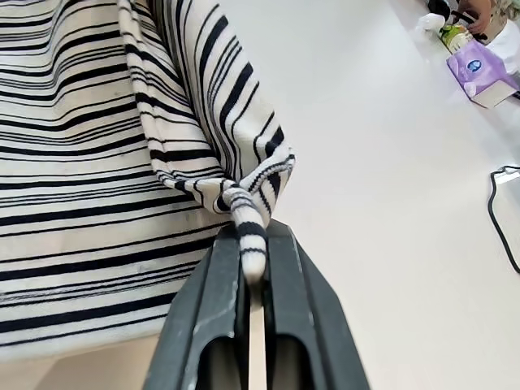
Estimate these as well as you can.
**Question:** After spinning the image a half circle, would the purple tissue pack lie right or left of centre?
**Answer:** left

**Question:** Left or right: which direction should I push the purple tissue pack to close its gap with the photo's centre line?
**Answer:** left

